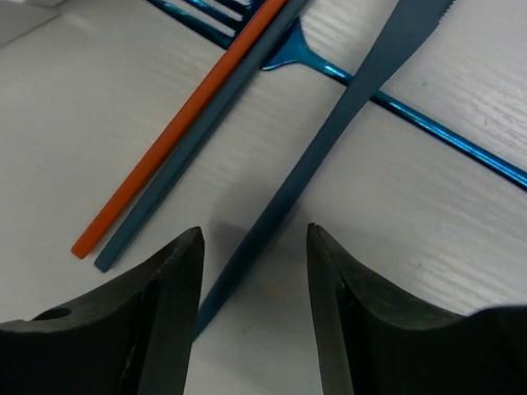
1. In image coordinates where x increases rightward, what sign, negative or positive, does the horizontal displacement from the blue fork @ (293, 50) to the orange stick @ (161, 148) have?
negative
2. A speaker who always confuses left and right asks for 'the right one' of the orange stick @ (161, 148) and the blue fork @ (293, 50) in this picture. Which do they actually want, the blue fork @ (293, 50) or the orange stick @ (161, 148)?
the orange stick
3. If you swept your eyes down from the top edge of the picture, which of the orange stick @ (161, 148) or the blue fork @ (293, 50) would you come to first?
the blue fork
